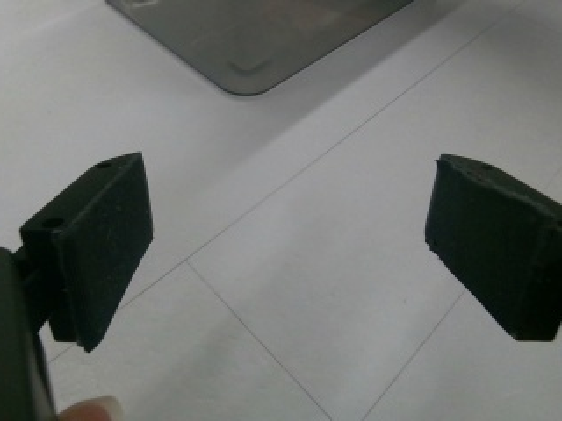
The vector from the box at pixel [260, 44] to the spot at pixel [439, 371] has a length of 8.4 inches.
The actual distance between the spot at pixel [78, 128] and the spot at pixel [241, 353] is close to 5.9 inches.
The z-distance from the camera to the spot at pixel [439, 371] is 5.9 inches.
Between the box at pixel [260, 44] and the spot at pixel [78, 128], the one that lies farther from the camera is the box at pixel [260, 44].
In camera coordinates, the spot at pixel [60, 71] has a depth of 9.0 inches.
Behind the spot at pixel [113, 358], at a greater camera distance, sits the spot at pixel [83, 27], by 4.4 inches.
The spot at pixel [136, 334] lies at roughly 5.8 inches from the camera.
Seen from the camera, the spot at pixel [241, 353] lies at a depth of 5.8 inches.
